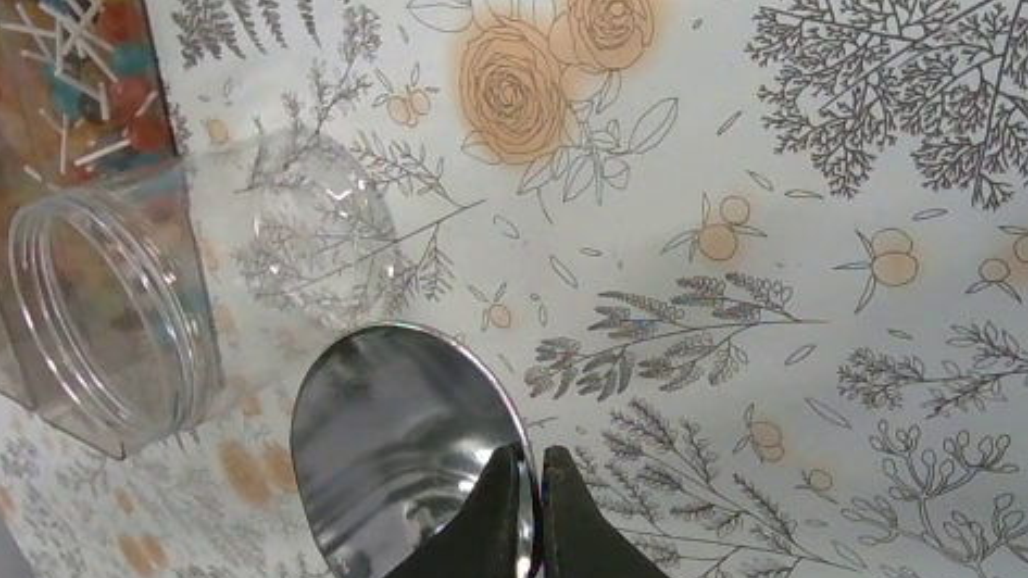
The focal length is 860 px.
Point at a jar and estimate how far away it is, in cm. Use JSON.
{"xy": [185, 285], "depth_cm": 25.2}
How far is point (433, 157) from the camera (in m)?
0.286
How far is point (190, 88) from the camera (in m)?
0.347
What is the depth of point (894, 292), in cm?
21.4
